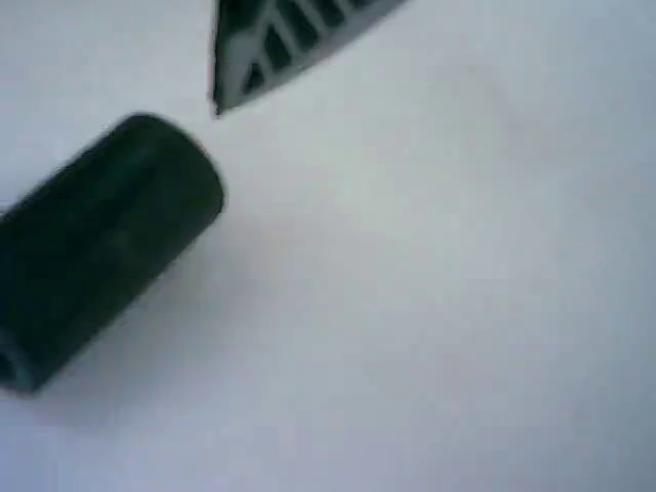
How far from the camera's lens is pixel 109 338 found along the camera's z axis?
0.207 metres

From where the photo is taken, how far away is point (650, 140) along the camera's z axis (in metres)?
0.155

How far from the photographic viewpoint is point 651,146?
15.6 centimetres
